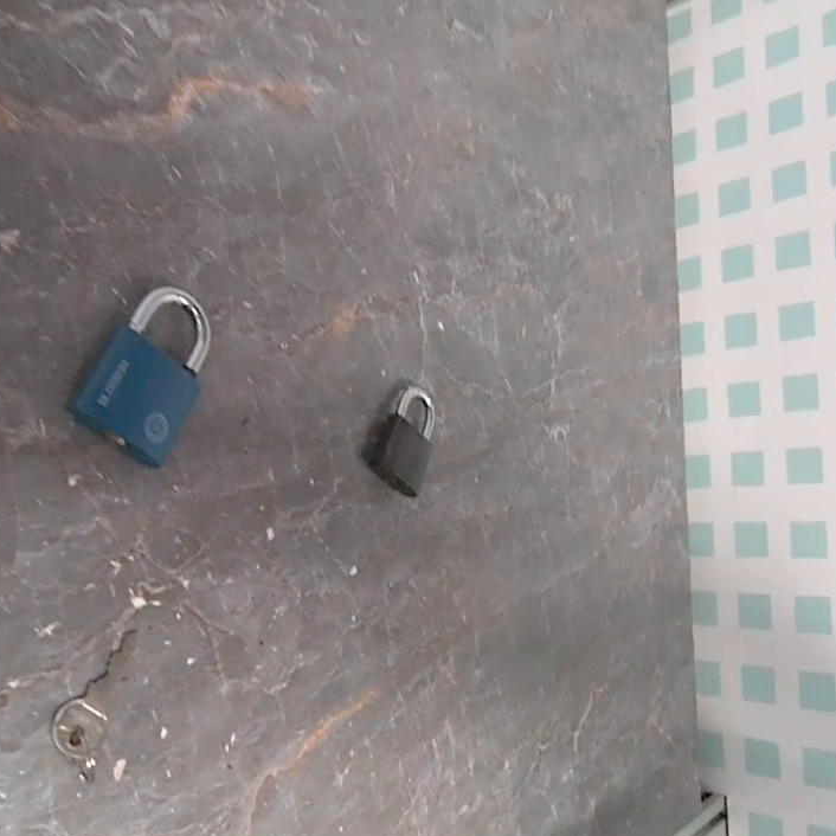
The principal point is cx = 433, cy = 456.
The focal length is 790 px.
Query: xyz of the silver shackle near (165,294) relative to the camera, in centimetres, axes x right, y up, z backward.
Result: (-10.9, 5.2, -30.3)
